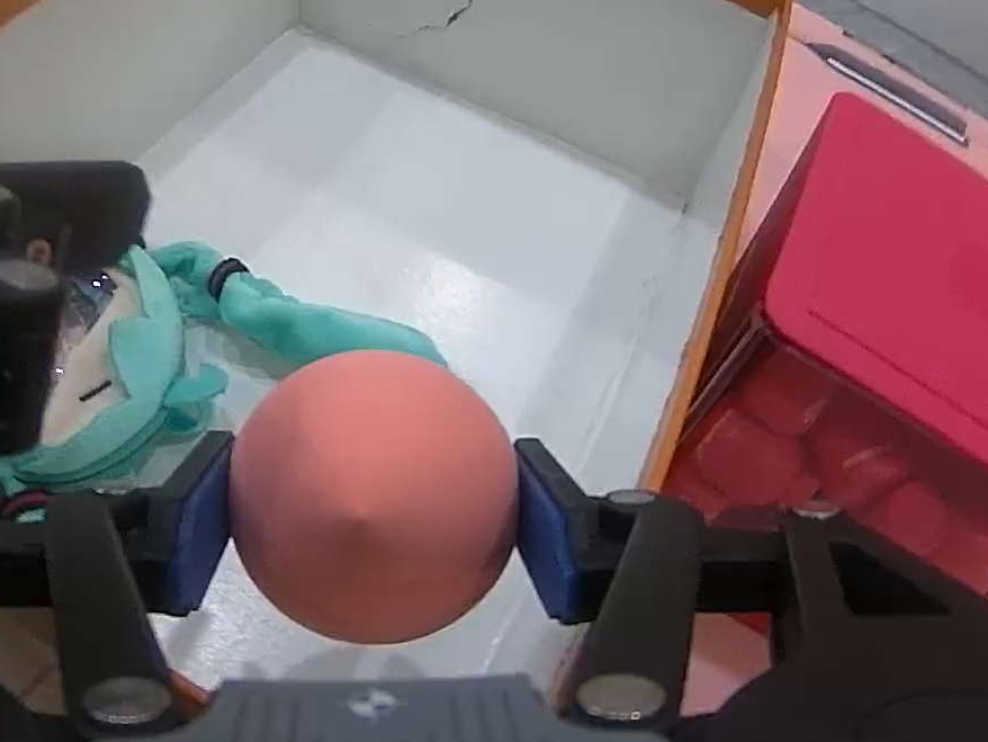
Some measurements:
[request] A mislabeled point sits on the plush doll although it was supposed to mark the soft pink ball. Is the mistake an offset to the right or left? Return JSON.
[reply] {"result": "left"}
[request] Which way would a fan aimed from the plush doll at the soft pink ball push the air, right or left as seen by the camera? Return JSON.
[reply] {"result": "right"}
